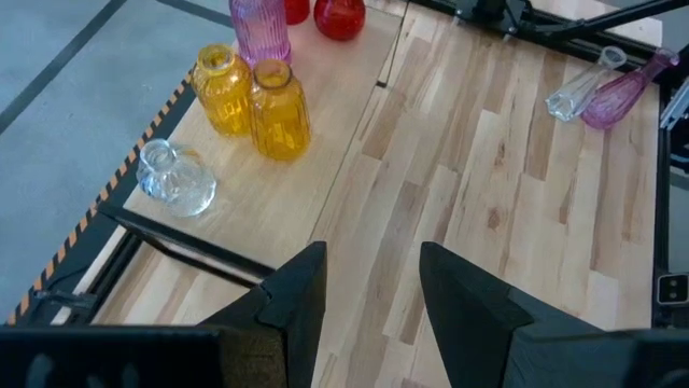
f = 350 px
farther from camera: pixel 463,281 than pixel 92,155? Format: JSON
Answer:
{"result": false}
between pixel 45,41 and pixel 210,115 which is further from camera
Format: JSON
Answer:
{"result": "pixel 45,41"}
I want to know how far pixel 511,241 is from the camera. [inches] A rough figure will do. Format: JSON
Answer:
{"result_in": 21}
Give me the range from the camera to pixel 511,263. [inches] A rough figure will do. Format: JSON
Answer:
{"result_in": 21}
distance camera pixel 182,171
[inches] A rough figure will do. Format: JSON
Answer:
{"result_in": 13}
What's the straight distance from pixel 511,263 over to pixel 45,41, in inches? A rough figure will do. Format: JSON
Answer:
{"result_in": 87}
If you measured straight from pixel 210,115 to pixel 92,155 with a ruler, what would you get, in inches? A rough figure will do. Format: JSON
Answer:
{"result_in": 55}
